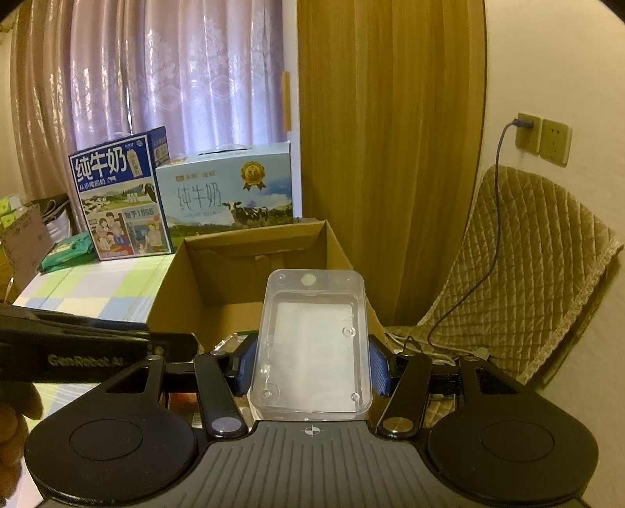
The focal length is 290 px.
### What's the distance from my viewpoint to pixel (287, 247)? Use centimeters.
Pixel (287, 247) appears at a camera distance of 42.1 centimeters.

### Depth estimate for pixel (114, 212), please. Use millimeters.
From the viewpoint of this photo, pixel (114, 212) is 536 millimeters away.

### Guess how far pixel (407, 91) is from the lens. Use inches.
Seen from the camera, pixel (407, 91) lies at a depth of 22.9 inches.

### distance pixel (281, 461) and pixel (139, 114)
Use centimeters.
The distance of pixel (281, 461) from pixel (139, 114) is about 166.6 centimeters.

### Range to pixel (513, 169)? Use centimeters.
The z-distance from the camera to pixel (513, 169) is 52.5 centimeters.

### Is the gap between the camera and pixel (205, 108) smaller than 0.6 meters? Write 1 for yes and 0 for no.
0

